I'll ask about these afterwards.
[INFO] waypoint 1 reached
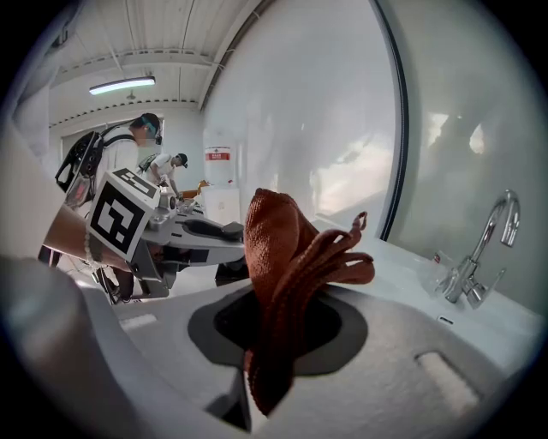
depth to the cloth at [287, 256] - 0.3ft
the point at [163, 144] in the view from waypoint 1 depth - 8.0ft
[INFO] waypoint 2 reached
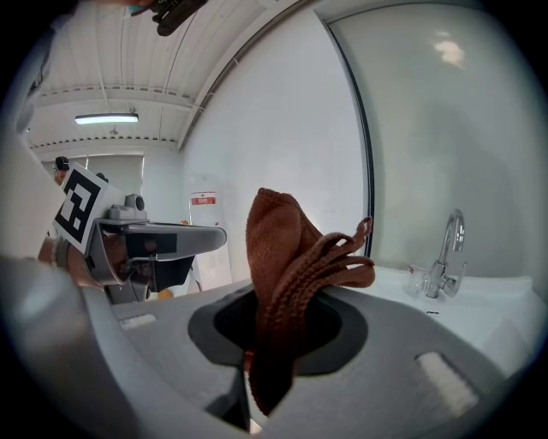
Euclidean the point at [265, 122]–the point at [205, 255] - 3.5ft
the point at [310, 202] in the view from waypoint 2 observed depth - 1.8ft
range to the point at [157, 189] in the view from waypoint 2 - 8.5ft
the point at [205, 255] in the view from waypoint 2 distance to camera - 3.1ft
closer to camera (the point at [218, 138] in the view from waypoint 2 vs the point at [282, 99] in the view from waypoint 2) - the point at [282, 99] in the view from waypoint 2
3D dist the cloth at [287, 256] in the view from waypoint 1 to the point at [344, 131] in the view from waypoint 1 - 1.5ft
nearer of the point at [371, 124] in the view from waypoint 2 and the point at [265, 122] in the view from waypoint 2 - the point at [371, 124] in the view from waypoint 2
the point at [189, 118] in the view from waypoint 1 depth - 8.4ft
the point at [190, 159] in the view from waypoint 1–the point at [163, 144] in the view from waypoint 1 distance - 2.7ft
